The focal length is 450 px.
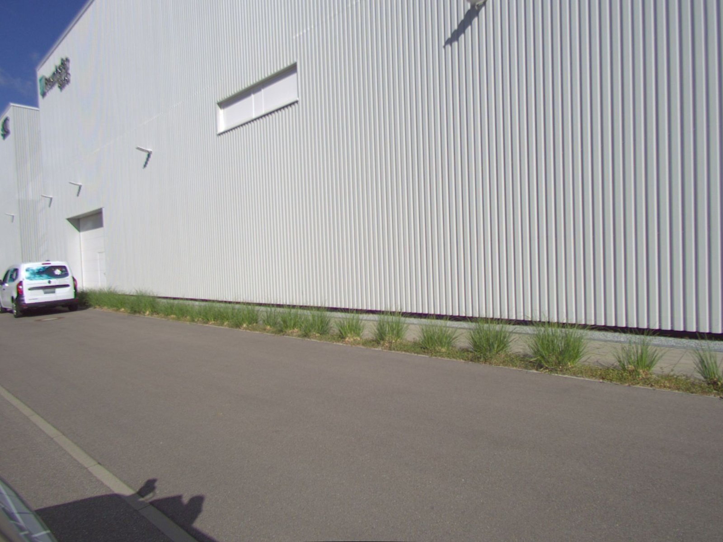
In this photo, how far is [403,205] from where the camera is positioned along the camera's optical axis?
985cm

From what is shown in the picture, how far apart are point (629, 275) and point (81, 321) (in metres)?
14.8

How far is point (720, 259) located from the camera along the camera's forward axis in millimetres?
6185

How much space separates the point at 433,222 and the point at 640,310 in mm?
4013

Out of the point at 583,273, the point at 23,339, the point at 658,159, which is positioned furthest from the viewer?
the point at 23,339

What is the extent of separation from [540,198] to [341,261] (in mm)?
5045

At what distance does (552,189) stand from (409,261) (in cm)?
329

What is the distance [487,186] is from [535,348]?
11.0 ft

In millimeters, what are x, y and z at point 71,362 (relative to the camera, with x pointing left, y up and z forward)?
(5106, -1563, 7957)

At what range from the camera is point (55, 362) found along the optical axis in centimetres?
803

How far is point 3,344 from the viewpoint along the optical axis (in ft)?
34.1

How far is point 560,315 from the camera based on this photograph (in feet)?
25.1

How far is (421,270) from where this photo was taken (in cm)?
959

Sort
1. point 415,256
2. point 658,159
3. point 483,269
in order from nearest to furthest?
point 658,159
point 483,269
point 415,256

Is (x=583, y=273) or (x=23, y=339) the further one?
(x=23, y=339)

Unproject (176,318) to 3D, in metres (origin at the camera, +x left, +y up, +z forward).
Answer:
(4.84, -1.21, 11.85)

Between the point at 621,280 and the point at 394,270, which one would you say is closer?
the point at 621,280

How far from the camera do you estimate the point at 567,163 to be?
24.4 ft

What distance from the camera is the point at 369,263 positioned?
10601mm

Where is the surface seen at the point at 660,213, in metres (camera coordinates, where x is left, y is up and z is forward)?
(-4.47, 0.83, 6.72)

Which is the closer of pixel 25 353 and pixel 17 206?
pixel 25 353

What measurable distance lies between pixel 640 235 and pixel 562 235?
113 centimetres

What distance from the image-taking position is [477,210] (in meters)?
8.65
